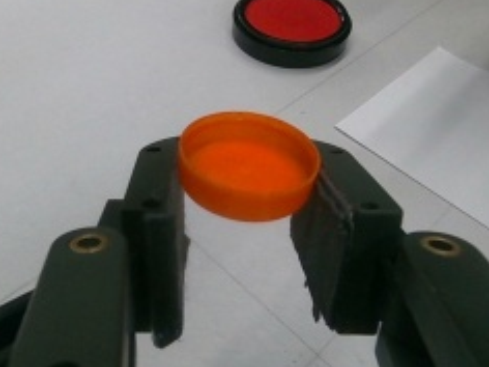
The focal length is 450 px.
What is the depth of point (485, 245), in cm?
18.4
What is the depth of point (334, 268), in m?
0.09
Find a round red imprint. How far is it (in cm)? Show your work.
Position in the image: (291, 15)
Endpoints: (245, 15), (338, 15)
Apparent size = 338 - 245 = 93 px
Actual size ≈ 5.5 cm
Depth = focal length · actual size / apparent size = 450 · 5.5 / 93 = 26.6 cm
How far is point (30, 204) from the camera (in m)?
0.19
